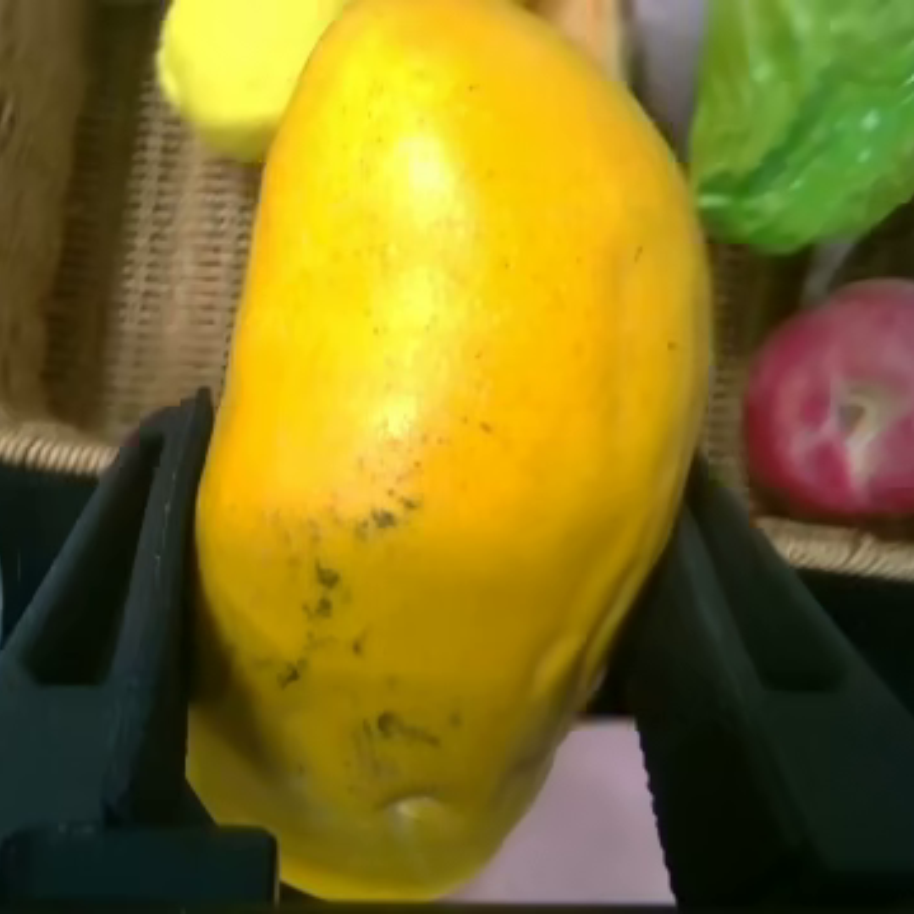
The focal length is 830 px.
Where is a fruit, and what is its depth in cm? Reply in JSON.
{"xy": [448, 435], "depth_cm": 8.4}
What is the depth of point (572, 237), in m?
0.083
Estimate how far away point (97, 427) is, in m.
0.292
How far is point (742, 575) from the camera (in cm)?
10.1
